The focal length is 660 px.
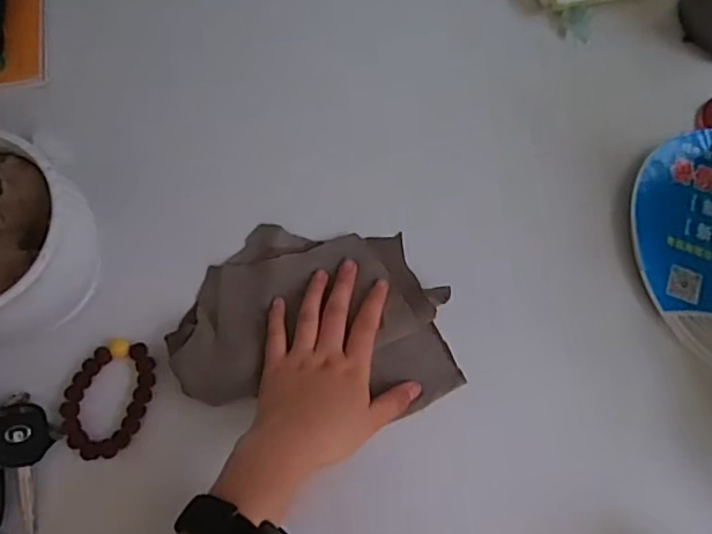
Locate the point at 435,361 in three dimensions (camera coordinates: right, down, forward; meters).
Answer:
(0.058, 0.069, 0.484)

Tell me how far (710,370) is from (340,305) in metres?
0.270

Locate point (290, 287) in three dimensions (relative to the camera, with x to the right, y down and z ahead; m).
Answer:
(-0.050, 0.015, 0.498)

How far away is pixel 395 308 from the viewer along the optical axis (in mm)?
486

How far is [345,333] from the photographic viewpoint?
46.9 centimetres

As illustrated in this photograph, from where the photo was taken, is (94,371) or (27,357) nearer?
(94,371)

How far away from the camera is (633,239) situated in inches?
20.05

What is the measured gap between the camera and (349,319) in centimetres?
47.6

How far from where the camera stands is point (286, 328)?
1.569 feet

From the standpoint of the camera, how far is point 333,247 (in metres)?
0.506

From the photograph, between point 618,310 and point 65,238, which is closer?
point 65,238

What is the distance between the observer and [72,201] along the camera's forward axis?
16.85 inches

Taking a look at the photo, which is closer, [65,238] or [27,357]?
[65,238]

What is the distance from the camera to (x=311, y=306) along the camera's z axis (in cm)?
47.7

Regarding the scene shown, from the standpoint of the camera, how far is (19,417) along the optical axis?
0.461 m

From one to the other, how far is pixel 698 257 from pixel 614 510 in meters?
0.198

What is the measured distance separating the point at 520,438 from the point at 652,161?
0.242 metres

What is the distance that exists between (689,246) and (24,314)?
0.474 meters

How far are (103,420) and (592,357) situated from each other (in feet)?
1.202

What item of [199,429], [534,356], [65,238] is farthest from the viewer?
[534,356]

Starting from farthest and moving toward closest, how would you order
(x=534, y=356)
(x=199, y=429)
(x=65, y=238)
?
1. (x=534, y=356)
2. (x=199, y=429)
3. (x=65, y=238)

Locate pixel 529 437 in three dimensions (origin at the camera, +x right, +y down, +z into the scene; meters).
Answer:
(0.136, 0.133, 0.521)

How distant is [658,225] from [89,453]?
45.2cm
